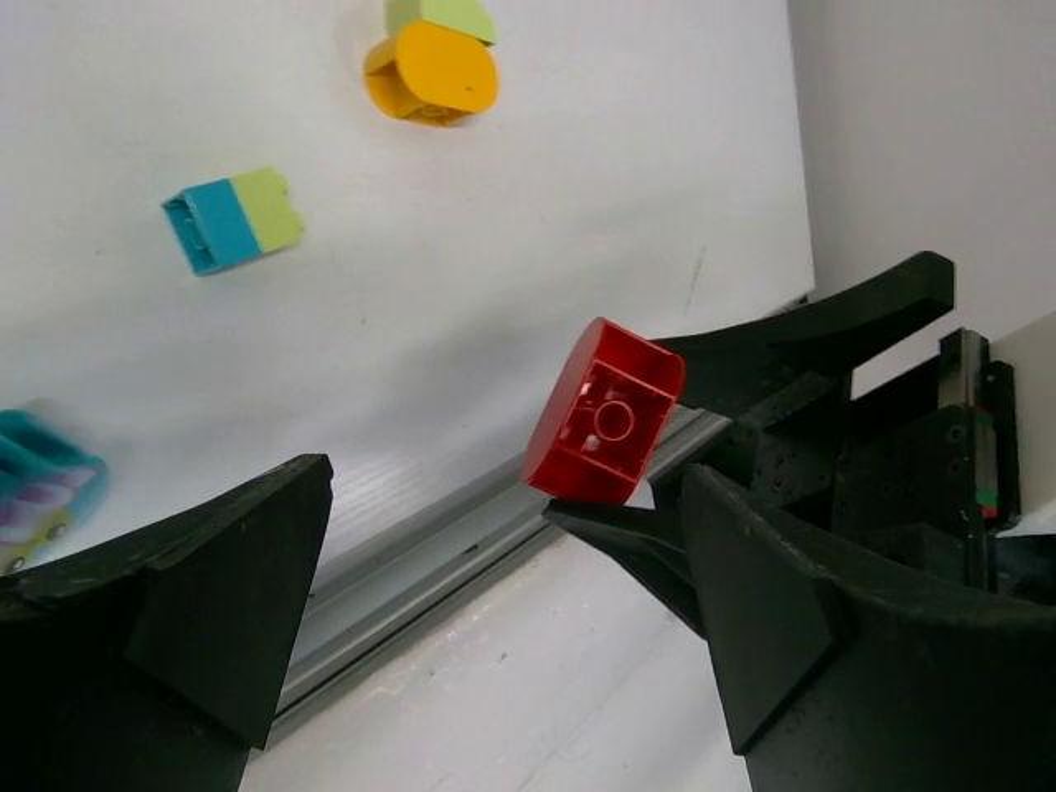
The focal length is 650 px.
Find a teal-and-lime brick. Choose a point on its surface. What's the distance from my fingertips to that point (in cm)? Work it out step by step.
Where the fingertips would meet: pixel (501, 474), depth: about 14.9 cm
Teal-and-lime brick: pixel (228, 221), depth: about 25.3 cm
Forward = object depth - fingertip depth = 25.3 - 14.9 = 10.4 cm
Right of the fingertips: about -11.1 cm
Down from the fingertips: about -8.7 cm
Distance = sqrt(forward^2 + right^2 + down^2) = sqrt(10.4^2 + (-11.1)^2 + (-8.7)^2) = 17.5 cm
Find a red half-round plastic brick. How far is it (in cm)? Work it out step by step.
Position in the image: (617, 388)
Edges: (568, 497), (640, 339)
Apparent size = sqrt((640 - 568)^2 + (497 - 339)^2) = 174 px
Real size: about 5.9 cm
Distance = focal length * real size / apparent size = 650 * 5.9 / 174 = 22.0 cm
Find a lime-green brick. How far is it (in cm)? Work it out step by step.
Position in the image: (261, 188)
Edges: (254, 172), (285, 246)
Apparent size = sqrt((285 - 254)^2 + (246 - 172)^2) = 80 px
Real size: about 3.1 cm
Distance = focal length * real size / apparent size = 650 * 3.1 / 80 = 25.2 cm
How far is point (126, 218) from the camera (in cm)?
25.5
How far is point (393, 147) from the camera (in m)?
0.337
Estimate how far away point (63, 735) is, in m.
0.068
